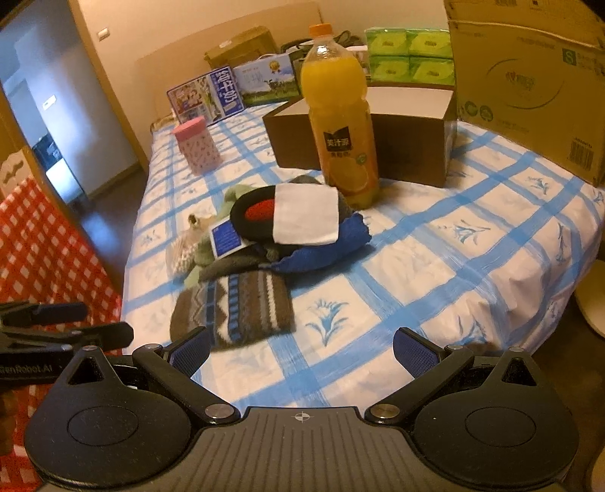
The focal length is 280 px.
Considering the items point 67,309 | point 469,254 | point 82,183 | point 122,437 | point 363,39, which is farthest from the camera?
point 82,183

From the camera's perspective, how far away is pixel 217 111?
3.404 ft

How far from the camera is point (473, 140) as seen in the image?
0.495 metres

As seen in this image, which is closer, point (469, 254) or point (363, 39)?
point (469, 254)

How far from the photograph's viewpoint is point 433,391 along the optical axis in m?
0.063

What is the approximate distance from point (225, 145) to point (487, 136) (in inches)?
28.45

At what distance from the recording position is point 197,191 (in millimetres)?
607

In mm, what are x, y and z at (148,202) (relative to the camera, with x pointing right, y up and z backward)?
(-410, 158, -664)

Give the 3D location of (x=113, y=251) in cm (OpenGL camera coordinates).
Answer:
(-131.0, 6.9, -165.5)

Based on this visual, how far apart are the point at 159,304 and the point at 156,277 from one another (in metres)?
0.066

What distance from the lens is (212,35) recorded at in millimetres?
1337

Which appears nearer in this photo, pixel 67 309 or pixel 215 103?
pixel 67 309

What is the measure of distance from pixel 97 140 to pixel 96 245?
136.6cm

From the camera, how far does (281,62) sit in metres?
0.899

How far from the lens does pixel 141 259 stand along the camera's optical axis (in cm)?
47.8

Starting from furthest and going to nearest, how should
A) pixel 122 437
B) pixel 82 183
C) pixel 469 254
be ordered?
pixel 82 183 → pixel 469 254 → pixel 122 437

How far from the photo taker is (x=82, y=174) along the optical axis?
2387mm

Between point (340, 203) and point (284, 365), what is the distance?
0.195m

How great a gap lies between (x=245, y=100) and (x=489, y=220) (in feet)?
3.678

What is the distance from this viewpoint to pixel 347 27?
137.9cm

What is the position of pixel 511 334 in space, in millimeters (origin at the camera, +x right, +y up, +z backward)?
(249, -87, -260)

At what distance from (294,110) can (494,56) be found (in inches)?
18.77

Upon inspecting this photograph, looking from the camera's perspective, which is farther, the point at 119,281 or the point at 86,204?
the point at 86,204
